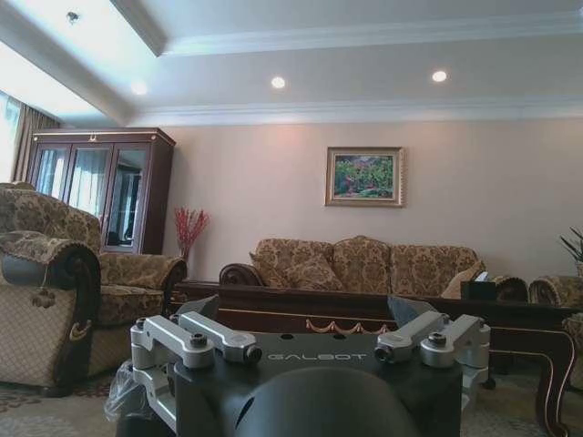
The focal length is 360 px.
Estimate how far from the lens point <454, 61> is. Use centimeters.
Estimated at 308.3 cm.
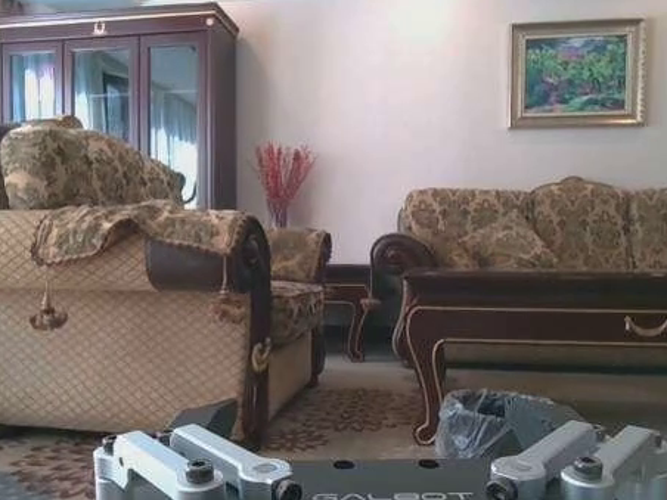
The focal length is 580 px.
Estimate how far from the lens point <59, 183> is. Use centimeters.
Estimated at 169.7 cm.
